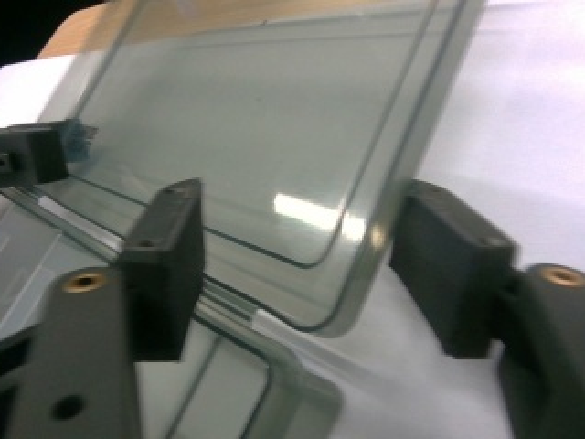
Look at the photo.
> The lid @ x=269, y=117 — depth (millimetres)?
174 millimetres.
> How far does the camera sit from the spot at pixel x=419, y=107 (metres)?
0.139 metres.
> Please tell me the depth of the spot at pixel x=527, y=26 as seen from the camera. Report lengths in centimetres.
13.4 centimetres.
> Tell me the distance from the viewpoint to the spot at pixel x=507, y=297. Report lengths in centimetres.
7.4 centimetres.
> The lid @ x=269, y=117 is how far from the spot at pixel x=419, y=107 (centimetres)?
6.4 centimetres.
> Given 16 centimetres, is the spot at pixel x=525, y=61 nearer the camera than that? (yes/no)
Yes.
